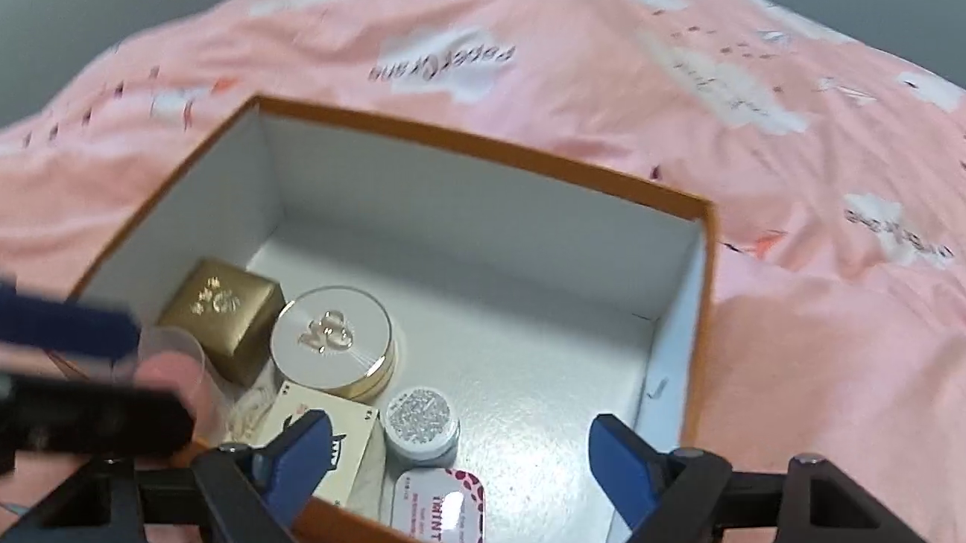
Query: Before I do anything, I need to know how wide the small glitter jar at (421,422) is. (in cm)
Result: That'd be about 4.0 cm.
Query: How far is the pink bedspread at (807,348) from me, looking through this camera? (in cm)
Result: Around 27.3 cm.
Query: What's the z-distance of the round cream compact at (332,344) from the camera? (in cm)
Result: The depth is 32.5 cm.
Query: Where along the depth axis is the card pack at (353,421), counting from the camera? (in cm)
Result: 29.3 cm, roughly.
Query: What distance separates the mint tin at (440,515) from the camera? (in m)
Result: Maybe 0.272 m.
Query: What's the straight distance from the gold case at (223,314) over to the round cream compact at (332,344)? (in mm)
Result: 69 mm
